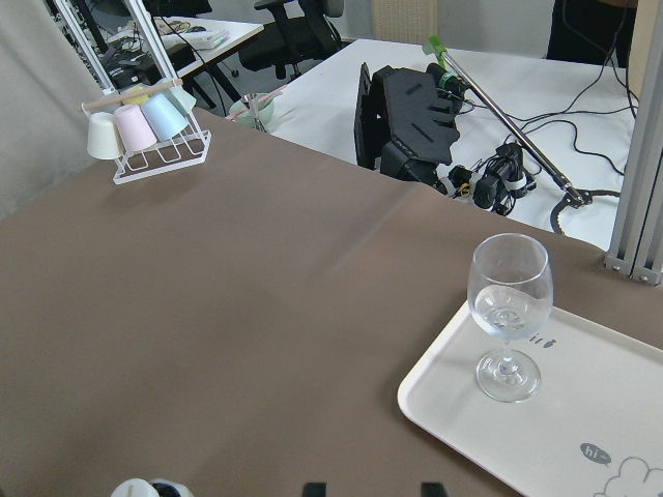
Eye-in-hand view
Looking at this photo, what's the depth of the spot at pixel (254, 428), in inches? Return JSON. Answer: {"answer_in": 23.1}
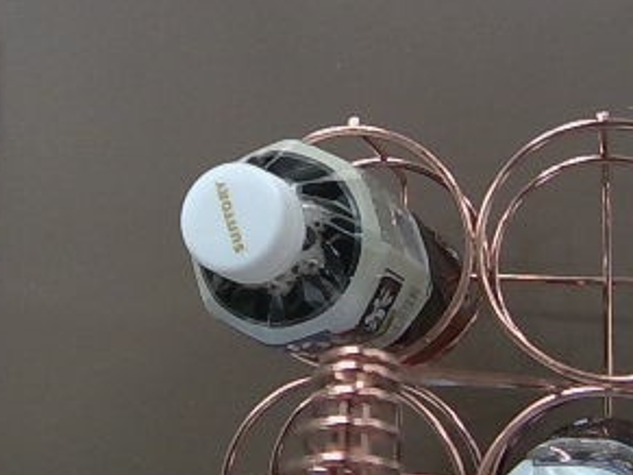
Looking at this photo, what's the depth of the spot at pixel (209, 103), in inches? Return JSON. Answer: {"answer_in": 20.7}
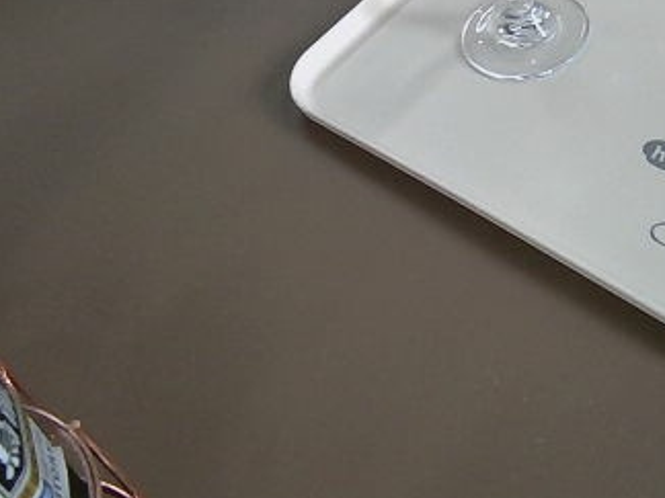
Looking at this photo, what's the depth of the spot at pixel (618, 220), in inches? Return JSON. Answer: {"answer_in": 16.6}
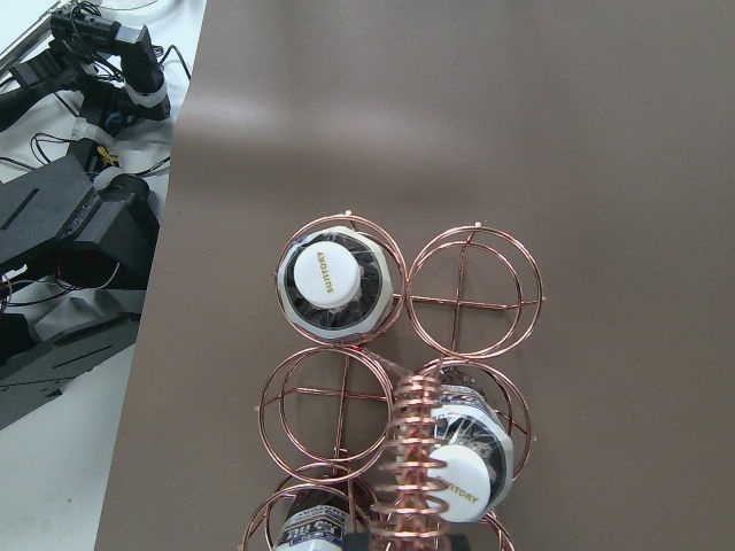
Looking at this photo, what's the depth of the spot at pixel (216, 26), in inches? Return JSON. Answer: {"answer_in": 19.5}
